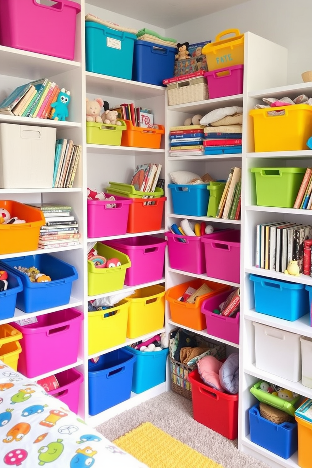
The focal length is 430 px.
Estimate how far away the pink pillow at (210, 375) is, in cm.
246.5
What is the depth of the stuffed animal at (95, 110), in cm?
233.0
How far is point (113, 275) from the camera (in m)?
2.416
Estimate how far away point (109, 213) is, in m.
2.375
